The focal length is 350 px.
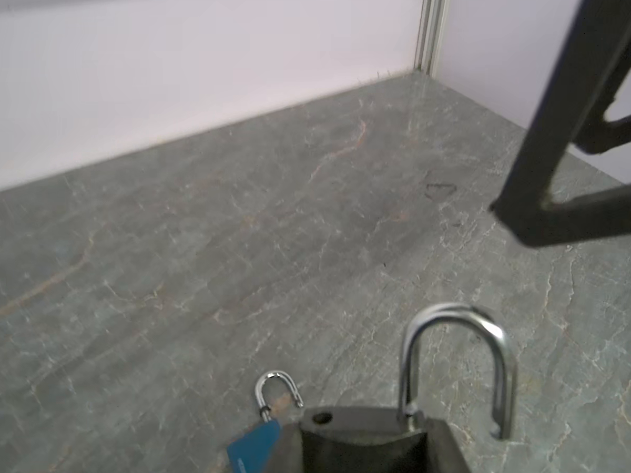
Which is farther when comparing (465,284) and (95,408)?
(465,284)

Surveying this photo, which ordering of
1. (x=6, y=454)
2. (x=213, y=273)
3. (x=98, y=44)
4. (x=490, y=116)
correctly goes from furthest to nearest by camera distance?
(x=490, y=116) → (x=98, y=44) → (x=213, y=273) → (x=6, y=454)

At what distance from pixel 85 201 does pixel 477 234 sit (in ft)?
1.535

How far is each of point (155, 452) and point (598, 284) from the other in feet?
1.405

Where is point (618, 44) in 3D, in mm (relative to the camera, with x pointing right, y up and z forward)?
(55, 32, 58)

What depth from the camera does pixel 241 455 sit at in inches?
9.73

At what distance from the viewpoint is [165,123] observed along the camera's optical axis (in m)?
0.568

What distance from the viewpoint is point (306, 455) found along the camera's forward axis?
86 millimetres

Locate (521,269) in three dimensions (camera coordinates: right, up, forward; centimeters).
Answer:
(22.3, -3.4, 35.7)

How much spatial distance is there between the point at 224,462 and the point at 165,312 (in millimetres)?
142

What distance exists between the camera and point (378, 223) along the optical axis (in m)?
0.413

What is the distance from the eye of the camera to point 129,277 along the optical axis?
0.378 m

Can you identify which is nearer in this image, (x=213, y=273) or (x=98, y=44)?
(x=213, y=273)

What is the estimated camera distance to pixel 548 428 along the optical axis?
9.91 inches

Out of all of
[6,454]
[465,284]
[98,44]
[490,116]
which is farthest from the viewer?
[490,116]

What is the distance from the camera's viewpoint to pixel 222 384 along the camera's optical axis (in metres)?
0.295

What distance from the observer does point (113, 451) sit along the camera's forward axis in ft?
0.880

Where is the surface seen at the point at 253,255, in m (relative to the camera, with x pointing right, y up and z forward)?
(-0.063, -0.020, 0.388)

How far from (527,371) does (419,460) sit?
0.860ft

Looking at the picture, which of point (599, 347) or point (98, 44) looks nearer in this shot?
point (599, 347)

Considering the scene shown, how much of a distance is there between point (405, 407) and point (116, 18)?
55.5cm

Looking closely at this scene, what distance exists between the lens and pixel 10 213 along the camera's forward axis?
453 mm

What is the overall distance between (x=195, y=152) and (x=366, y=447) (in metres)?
0.504
